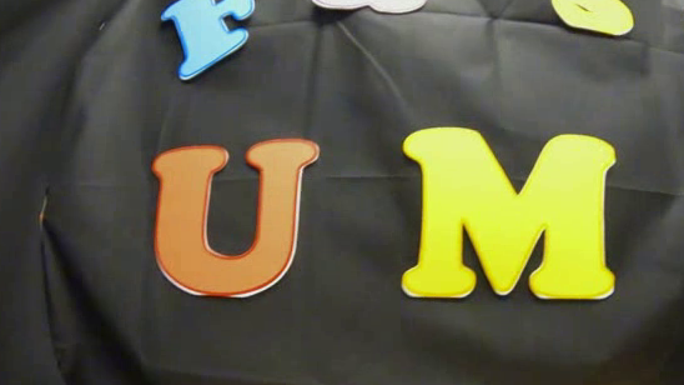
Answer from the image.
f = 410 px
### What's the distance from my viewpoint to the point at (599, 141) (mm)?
564 millimeters

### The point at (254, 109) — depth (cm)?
69.6 centimeters

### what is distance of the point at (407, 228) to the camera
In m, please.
0.600 meters

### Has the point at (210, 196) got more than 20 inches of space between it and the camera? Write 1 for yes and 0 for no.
1

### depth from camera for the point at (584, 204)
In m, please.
0.547 meters

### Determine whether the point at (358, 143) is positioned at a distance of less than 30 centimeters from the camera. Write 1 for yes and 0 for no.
0

